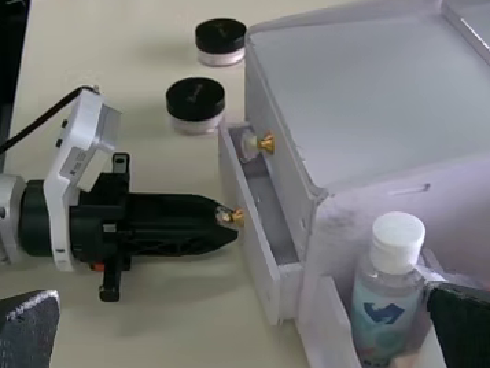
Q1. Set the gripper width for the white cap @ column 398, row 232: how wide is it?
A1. 2.1 centimetres

